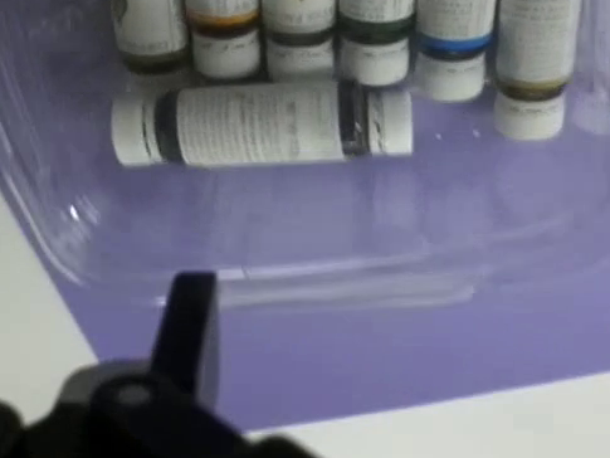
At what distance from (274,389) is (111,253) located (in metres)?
0.096

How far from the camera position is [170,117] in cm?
29.3

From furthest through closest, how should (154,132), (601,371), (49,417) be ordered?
(601,371), (154,132), (49,417)

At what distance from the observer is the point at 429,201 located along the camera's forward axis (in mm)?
345

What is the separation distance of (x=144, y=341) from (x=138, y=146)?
0.415ft

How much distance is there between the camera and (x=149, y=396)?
0.116 meters

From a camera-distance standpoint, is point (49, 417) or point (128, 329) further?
point (128, 329)

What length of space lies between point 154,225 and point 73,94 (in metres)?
0.061

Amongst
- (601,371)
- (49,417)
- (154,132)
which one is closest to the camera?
(49,417)

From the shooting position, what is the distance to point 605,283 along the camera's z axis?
1.185ft

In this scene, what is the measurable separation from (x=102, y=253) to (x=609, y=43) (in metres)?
0.207

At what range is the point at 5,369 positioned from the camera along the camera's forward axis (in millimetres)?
414

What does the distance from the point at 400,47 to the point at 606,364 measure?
17.6cm

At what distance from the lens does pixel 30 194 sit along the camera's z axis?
35.9 centimetres

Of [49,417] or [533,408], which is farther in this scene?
[533,408]

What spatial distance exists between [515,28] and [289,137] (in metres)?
0.077

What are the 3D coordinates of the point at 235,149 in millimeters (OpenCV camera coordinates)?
(-22, -26, 293)

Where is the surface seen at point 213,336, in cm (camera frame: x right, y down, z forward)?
(-1.5, 1.7, 15.0)

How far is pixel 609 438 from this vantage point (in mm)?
409

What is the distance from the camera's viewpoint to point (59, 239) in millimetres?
370

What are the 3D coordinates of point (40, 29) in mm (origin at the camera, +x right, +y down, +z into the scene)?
(-92, -69, 318)

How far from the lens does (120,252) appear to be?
37.1cm
